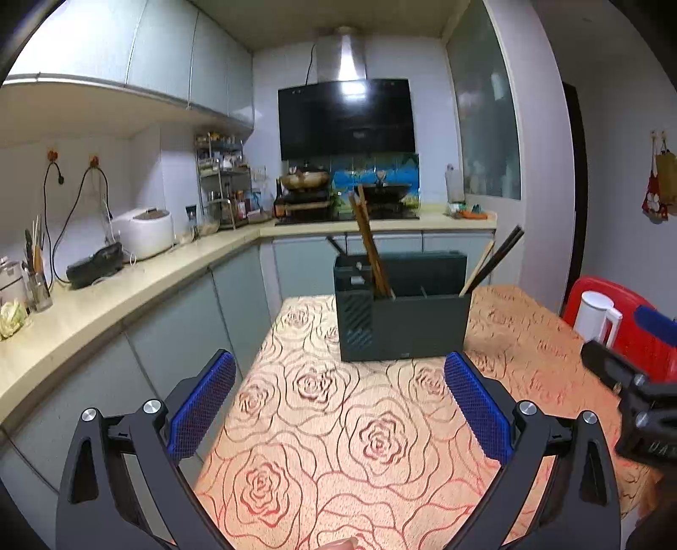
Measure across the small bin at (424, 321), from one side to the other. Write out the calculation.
Actual size: about 16.9 cm
Edge pixels: (401, 253), (405, 358)
Apparent size = sqrt((405 - 401)^2 + (358 - 253)^2) = 105 px
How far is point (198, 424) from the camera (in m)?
0.072
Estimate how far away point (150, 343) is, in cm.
54.0
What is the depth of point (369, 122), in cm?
139.3
